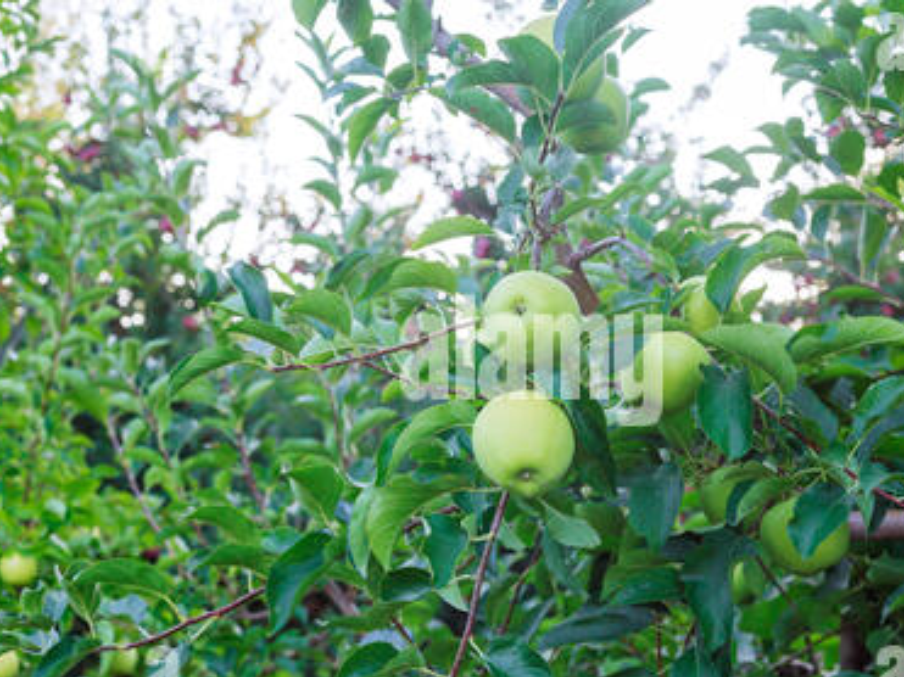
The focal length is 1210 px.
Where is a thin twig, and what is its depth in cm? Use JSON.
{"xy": [473, 607], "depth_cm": 83.4}
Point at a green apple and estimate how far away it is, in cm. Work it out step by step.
Position in the image: (522, 441)
Edges: (495, 398), (551, 485)
Span in the image = sqrt((551 - 495)^2 + (485 - 398)^2) = 103 px
Physical span: about 7.0 cm
Depth = focal length * physical span / span in the image = 1210 * 7.0 / 103 = 82.2 cm
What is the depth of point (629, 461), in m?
1.00
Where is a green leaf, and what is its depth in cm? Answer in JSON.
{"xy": [846, 337], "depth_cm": 89.7}
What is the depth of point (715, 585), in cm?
92.9
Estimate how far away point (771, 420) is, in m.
0.98
